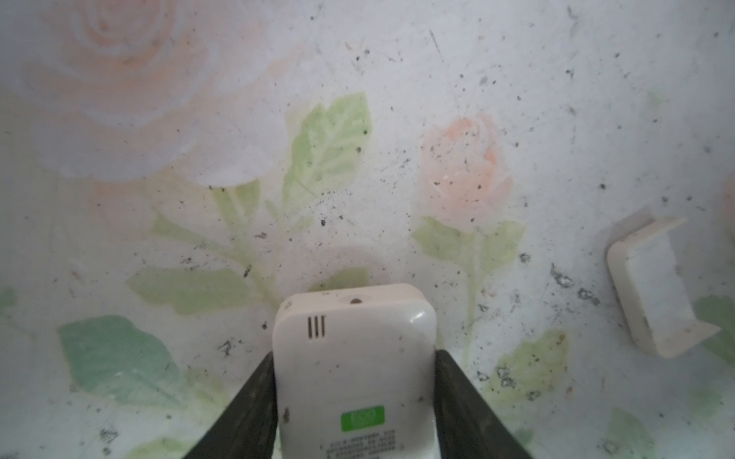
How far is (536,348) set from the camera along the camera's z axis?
0.406ft

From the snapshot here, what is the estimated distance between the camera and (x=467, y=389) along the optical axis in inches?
2.94

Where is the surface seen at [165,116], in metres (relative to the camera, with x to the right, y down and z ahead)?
(-0.077, -0.039, 0.103)

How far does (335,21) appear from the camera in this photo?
11.0 cm

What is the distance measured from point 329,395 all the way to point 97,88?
0.137 meters

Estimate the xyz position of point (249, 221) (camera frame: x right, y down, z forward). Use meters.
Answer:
(-0.045, 0.000, 0.107)

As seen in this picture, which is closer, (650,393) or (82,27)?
(82,27)

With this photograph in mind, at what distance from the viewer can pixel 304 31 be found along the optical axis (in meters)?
0.108

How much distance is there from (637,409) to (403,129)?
0.177 m

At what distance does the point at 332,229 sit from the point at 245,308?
0.048 m

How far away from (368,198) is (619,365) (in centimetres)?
14.9

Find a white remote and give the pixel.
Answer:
[353,377]

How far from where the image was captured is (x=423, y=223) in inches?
4.56

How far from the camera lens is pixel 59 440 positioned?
0.101 metres

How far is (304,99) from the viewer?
109 mm

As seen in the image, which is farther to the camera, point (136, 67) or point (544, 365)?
point (544, 365)

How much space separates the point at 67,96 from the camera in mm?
99
